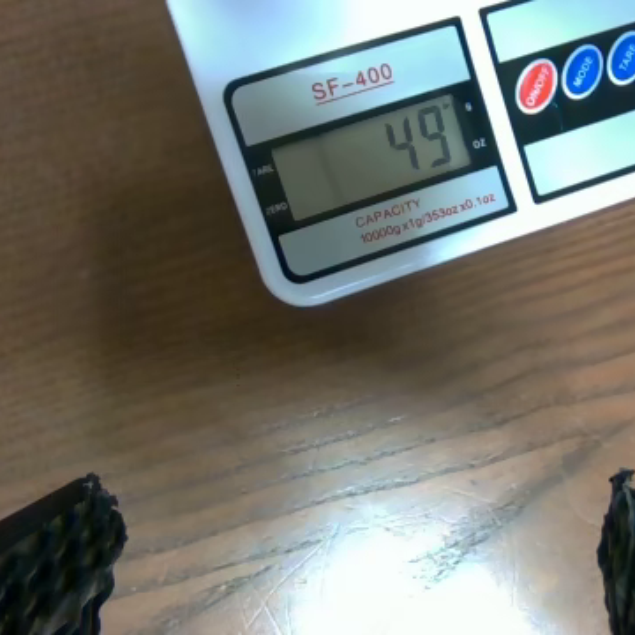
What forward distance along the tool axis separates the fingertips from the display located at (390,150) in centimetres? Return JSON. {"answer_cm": 9}
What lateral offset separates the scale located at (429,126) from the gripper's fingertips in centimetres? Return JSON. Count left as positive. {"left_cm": -2}
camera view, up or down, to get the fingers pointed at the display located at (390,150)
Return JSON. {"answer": "up"}
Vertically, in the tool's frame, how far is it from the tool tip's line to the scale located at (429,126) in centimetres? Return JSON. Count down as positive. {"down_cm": -5}
